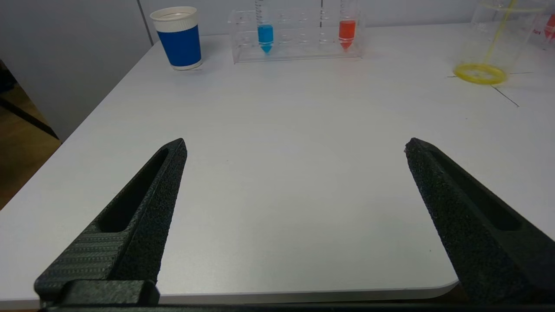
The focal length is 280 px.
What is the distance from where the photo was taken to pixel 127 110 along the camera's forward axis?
420mm

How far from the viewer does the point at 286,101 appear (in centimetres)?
41.4

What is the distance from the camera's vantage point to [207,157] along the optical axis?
0.326 meters

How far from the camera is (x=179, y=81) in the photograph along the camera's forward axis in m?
0.486

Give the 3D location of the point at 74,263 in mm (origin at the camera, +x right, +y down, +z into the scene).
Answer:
(-47, 26, 66)

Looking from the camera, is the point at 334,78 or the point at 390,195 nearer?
the point at 390,195

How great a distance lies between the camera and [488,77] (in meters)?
0.424

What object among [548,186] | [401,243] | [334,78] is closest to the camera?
[401,243]

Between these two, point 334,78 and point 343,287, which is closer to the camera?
point 343,287

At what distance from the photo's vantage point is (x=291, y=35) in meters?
0.556

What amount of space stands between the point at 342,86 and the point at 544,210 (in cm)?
28.3

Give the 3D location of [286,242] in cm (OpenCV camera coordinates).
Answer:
(1.0, 7.5, 23.6)

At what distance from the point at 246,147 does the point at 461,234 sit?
0.271 meters

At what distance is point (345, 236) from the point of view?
9.37 inches

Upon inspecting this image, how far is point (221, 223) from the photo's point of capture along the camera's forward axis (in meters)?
0.255

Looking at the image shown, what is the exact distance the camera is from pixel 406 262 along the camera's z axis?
8.58 inches

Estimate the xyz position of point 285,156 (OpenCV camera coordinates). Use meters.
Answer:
(0.013, 0.003, 0.320)

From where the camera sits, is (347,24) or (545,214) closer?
(545,214)

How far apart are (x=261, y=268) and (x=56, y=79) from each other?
2.867 ft

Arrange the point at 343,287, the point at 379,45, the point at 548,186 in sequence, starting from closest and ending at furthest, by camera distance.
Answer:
the point at 343,287
the point at 548,186
the point at 379,45

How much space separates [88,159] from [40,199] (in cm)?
6.4

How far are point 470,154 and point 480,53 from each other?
0.221 m

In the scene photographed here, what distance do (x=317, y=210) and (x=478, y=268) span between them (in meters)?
0.186
